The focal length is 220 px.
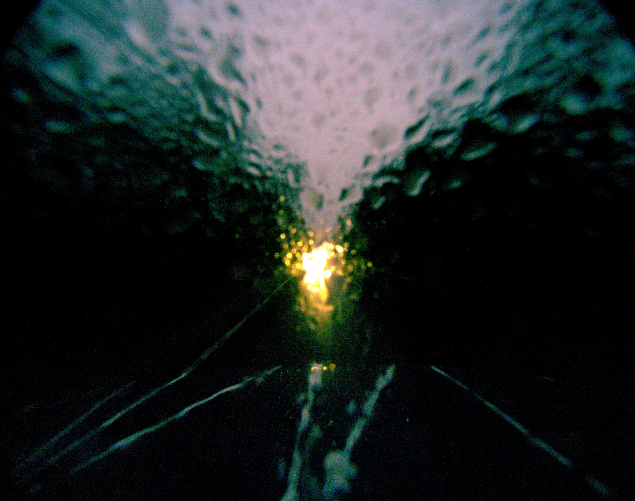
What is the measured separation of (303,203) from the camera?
1474 inches

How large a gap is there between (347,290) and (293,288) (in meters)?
2.60

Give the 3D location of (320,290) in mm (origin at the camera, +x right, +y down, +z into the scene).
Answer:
(53, 1568, 9359)

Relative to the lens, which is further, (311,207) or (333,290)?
(311,207)

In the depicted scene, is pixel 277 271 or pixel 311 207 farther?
pixel 311 207

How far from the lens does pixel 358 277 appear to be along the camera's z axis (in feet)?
45.1

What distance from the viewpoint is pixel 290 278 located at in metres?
14.0

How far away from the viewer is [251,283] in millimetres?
9297

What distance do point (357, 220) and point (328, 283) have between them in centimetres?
6111

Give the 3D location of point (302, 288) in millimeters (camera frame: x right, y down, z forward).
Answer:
(-750, 1632, 10165)

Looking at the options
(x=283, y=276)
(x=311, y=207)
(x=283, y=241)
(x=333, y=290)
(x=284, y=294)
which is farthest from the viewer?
(x=283, y=241)

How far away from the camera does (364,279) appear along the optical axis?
13.0m

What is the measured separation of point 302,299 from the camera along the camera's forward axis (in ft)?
25.4

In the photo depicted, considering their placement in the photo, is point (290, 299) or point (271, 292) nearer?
point (290, 299)

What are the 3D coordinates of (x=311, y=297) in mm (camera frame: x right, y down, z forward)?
(-251, 1614, 8096)

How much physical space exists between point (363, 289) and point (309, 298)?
2.56 m

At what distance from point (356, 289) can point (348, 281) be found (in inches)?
87.9

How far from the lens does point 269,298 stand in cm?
819

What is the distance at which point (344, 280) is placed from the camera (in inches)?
479

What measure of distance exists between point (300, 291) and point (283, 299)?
1.58m

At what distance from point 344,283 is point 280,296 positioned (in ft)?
13.0

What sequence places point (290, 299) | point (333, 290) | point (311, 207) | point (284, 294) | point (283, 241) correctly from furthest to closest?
point (283, 241)
point (311, 207)
point (333, 290)
point (284, 294)
point (290, 299)

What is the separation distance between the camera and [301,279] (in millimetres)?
13671
